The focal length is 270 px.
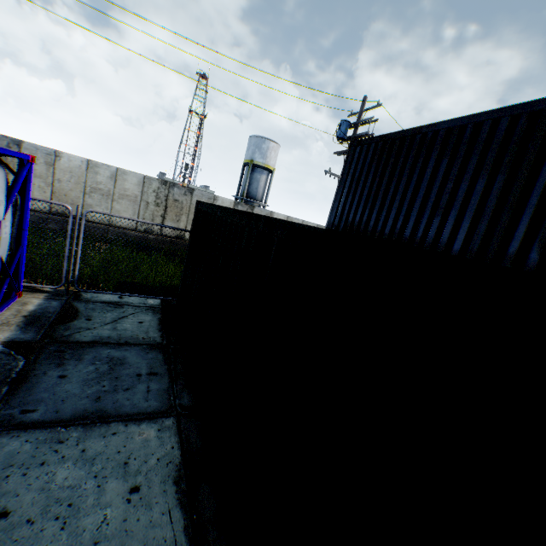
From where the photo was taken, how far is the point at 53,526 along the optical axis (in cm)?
234

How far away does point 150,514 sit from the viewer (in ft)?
8.57

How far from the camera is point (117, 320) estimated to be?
20.0 feet

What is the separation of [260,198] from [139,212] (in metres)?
22.7

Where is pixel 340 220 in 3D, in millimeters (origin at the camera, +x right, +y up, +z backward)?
(2119, 1640, -8531)

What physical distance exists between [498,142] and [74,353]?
27.3 feet

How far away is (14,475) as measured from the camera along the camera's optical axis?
8.66 feet

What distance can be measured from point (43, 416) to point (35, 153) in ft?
44.6

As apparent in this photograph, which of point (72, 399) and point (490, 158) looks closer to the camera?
point (72, 399)

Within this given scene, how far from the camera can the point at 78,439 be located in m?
3.16

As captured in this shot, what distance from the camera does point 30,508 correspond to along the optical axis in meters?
2.42

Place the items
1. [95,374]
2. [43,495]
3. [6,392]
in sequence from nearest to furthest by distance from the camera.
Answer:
[43,495] < [6,392] < [95,374]

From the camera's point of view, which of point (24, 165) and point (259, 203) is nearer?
point (24, 165)

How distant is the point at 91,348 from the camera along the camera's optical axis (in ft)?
16.0

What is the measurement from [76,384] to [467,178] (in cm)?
762

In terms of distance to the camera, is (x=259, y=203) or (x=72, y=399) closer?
(x=72, y=399)

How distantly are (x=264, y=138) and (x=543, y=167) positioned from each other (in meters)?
32.8

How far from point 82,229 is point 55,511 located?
5650mm

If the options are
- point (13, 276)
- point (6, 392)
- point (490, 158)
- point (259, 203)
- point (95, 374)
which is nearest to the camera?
point (6, 392)

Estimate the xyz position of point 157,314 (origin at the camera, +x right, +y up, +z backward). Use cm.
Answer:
(-293, -105, -692)

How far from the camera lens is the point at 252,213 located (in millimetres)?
3492

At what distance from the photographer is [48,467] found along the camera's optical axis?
2.79 metres

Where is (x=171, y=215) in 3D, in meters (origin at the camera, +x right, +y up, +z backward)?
(-5.60, 3.16, -15.00)
